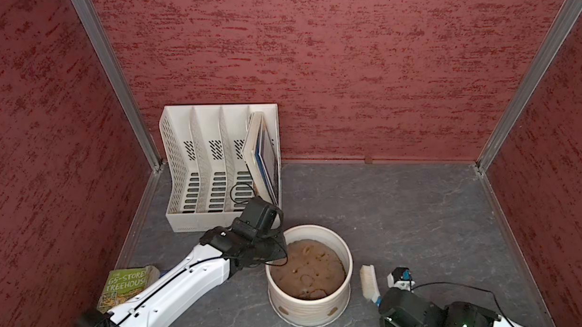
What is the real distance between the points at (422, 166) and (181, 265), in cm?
95.8
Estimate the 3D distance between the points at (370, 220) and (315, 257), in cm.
29.3
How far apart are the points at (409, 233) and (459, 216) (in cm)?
18.5
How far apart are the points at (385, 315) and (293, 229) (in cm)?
34.4
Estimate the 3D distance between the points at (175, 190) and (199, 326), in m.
0.42
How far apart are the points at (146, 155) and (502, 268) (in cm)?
120.1
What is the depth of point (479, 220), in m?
1.08
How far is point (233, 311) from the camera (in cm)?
89.3
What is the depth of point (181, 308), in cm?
49.8
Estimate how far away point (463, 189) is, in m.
1.17
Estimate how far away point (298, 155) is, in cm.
125.5
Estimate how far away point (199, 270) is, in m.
0.53
